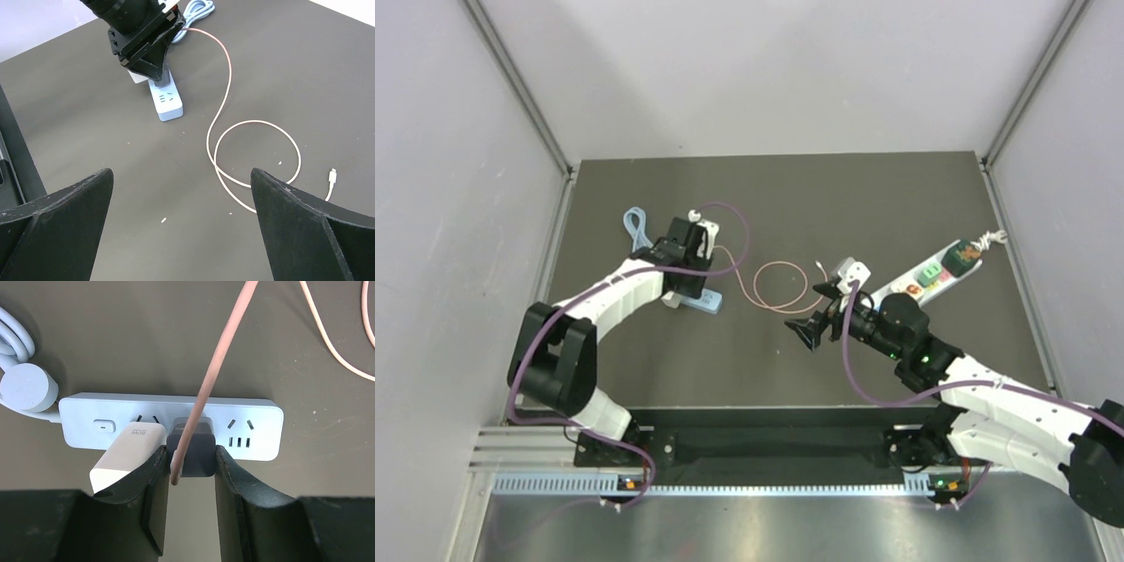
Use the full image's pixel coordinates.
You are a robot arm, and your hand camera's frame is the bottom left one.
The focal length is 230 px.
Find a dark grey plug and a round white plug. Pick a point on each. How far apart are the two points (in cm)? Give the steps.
Dark grey plug: pixel (195, 448), depth ≈ 13.1 cm
Round white plug: pixel (27, 383), depth ≈ 17.0 cm
Gap across the image ≈ 13.3 cm
Depth gap = 17.0 - 13.1 = 3.9 cm
Distance = sqrt(gap across the image^2 + depth gap^2) = sqrt(13.3^2 + 3.9^2) = 13.9 cm
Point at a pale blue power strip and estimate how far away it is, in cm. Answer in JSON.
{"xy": [258, 431], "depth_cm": 16.6}
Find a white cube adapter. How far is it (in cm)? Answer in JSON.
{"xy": [126, 453], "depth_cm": 13.5}
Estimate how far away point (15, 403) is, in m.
0.17
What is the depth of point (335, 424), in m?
0.18
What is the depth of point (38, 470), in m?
0.24
